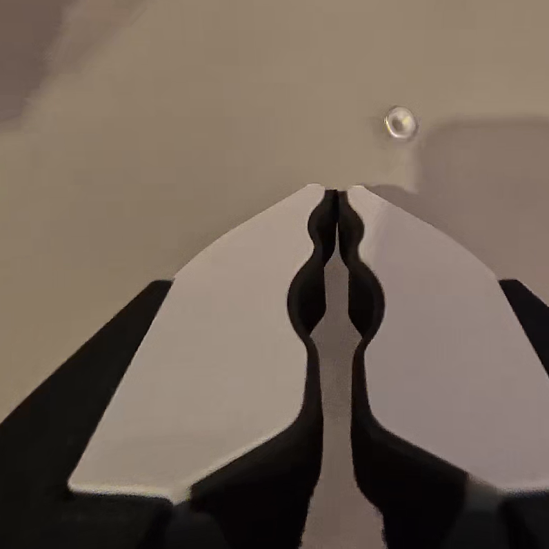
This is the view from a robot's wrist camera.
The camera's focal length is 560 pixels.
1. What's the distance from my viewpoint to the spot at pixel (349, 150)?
17.6 centimeters.
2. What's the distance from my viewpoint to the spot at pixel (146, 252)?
19.6 centimeters.
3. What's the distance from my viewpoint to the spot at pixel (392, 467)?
7.1 centimeters.
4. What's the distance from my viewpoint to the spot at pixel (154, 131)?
19.7 centimeters.
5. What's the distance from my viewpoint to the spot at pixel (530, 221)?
15.9 centimeters.
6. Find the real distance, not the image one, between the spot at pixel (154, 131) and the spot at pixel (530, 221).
12.9 centimeters.
